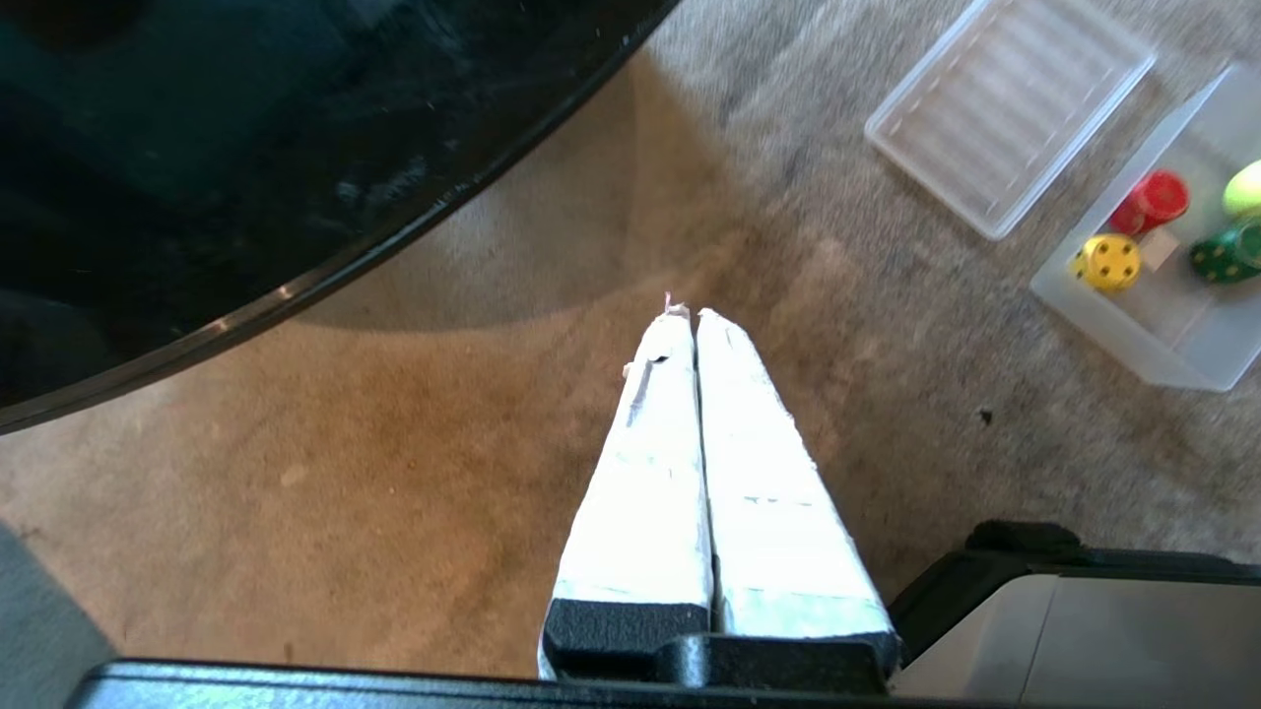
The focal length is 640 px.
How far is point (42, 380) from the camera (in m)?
0.212
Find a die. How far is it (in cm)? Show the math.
Position in the image: (1105, 262)
Endpoints: (1106, 234), (1106, 291)
Size in pixels = 291 - 234 = 57 px
Physical size ≈ 5.5 cm
Depth = focal length × physical size / size in pixels = 640 × 5.5 / 57 = 61.8 cm
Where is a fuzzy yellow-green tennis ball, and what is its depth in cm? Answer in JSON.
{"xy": [1241, 200], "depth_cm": 62.3}
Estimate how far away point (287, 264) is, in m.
0.212
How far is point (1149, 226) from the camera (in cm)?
62.7
